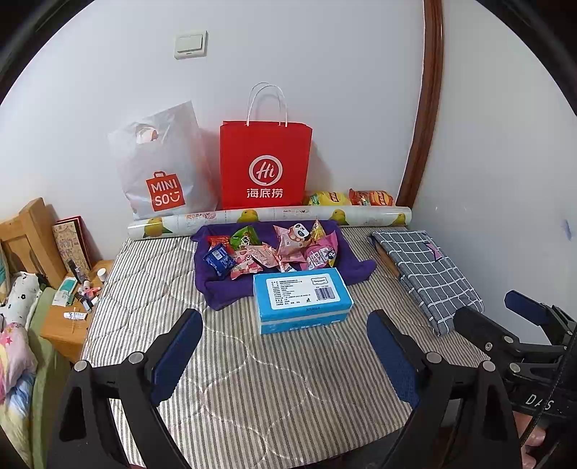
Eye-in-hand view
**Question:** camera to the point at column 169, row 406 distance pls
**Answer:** Roughly 22.8 centimeters.

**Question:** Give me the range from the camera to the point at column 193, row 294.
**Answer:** Somewhere near 40.6 centimeters.

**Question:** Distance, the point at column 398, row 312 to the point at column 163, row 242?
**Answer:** 58.7 centimeters

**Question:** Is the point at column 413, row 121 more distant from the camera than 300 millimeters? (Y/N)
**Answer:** Y

